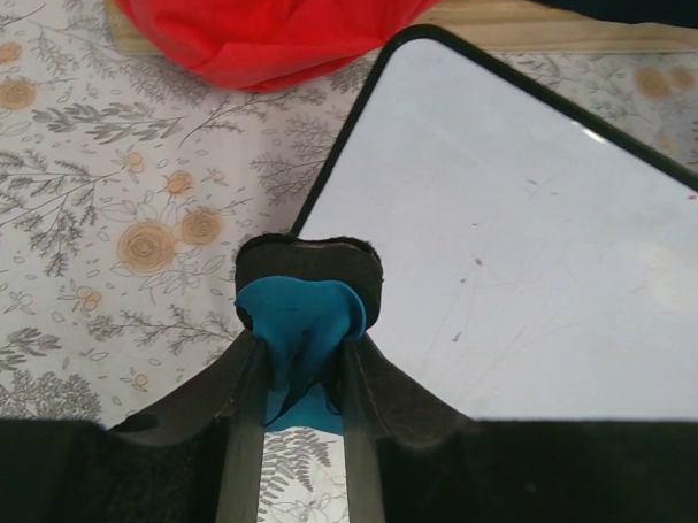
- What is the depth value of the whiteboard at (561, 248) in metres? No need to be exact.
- roughly 0.23 meters
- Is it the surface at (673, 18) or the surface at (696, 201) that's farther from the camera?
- the surface at (673, 18)
